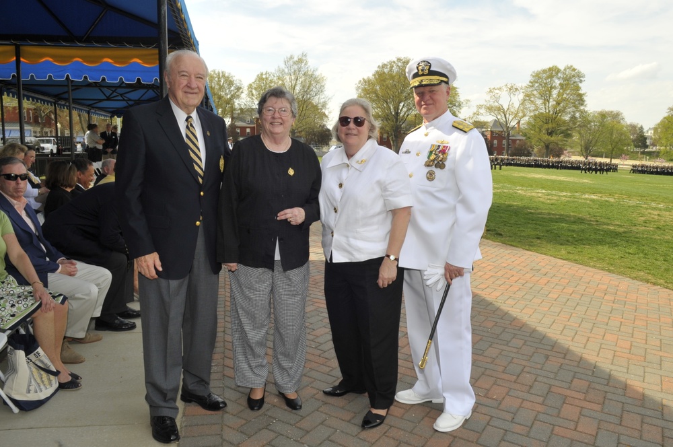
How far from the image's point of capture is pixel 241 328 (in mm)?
3121

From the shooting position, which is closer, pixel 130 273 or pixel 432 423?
pixel 432 423

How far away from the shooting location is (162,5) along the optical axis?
4434 mm

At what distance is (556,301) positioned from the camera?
5.94 metres

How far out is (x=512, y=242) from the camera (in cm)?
1000

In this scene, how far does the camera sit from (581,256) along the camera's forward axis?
28.8 ft

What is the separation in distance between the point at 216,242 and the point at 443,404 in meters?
1.86

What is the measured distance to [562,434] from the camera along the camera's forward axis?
3004 mm

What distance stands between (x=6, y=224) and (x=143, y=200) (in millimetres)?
1309

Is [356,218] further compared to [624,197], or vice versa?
[624,197]

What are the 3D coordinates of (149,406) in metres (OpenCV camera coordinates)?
(-1.12, 1.10, 2.92)

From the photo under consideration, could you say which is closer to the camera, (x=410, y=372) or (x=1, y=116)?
(x=410, y=372)

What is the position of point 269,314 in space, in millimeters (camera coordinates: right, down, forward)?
(-441, 596, 3213)

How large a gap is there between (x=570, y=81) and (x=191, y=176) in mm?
76254

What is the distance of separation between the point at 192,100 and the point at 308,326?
9.14ft

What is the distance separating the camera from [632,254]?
9211mm

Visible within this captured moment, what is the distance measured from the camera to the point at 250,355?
10.4ft

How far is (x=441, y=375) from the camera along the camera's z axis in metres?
3.15

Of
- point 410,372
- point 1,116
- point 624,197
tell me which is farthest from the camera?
point 624,197

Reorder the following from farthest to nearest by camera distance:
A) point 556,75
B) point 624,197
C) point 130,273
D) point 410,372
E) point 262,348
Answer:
point 556,75
point 624,197
point 130,273
point 410,372
point 262,348

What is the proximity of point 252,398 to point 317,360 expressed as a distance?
93 cm

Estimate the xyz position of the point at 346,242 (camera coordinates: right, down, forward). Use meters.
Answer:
(0.06, 0.12, 2.93)

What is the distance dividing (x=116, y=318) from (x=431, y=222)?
10.4 ft
